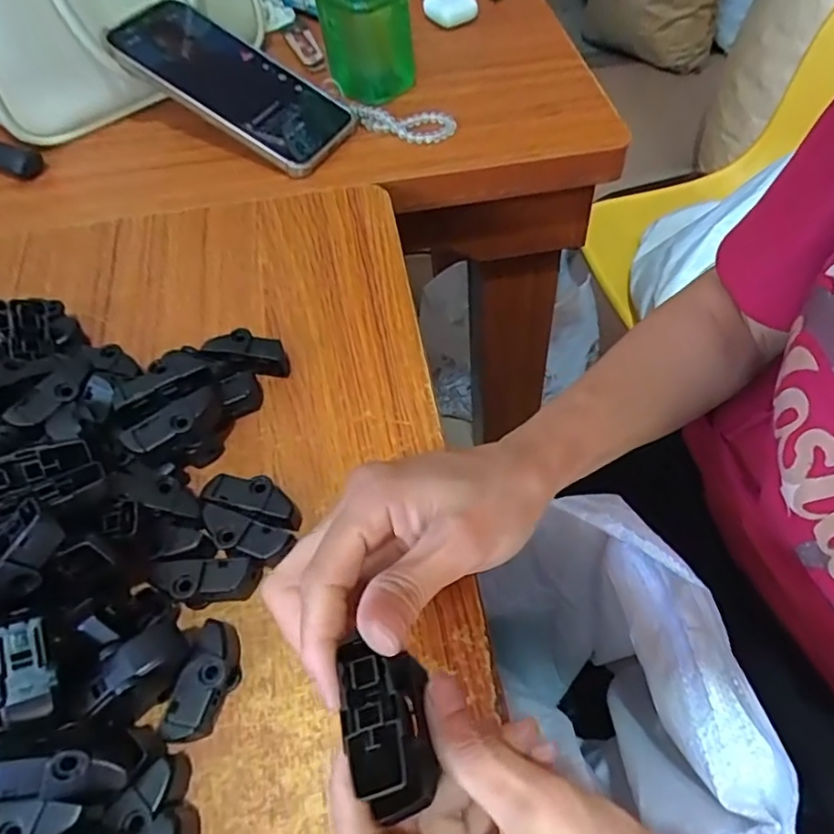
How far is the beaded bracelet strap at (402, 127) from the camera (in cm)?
48.4
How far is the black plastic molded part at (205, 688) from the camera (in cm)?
25.1
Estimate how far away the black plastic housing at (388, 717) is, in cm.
18.9
